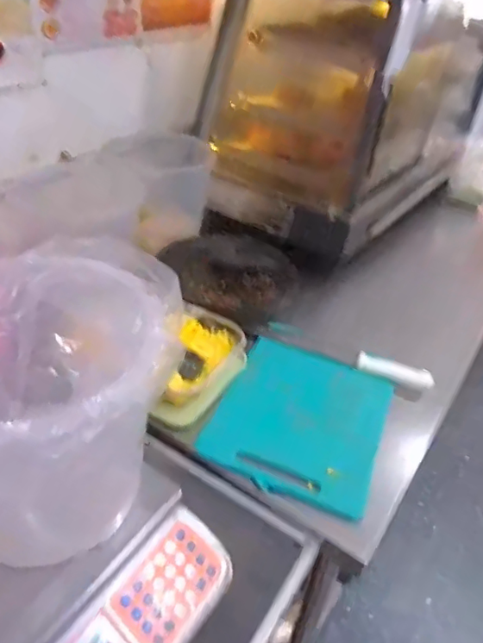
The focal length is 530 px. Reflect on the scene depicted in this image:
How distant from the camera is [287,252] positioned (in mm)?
1175

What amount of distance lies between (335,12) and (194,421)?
877mm

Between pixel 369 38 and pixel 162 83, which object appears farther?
pixel 162 83

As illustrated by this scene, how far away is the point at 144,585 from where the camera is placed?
56.9cm

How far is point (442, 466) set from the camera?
6.131ft

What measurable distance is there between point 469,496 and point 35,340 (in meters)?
1.601

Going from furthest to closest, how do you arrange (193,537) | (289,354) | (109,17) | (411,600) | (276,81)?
(411,600)
(276,81)
(109,17)
(289,354)
(193,537)

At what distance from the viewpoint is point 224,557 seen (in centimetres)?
62.6

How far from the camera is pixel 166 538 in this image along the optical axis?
60.8 centimetres

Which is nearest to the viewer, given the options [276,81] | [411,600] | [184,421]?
[184,421]

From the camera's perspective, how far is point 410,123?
4.590 feet

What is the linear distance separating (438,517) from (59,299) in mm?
1544

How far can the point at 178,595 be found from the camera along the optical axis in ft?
1.908

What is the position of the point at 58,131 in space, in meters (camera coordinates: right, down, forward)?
(-0.370, -0.384, 1.029)

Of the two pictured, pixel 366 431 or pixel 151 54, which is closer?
pixel 366 431

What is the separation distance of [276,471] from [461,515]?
120.5cm

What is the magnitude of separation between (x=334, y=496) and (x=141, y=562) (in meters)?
0.288

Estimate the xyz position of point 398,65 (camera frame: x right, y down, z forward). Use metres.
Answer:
(0.279, -0.457, 0.942)

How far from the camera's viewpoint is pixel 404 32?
0.917 m

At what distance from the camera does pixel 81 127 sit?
1.070 metres

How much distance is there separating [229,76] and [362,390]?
2.438 feet

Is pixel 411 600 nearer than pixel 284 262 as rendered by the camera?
No

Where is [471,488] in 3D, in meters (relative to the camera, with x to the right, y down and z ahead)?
(0.736, 0.535, 1.785)
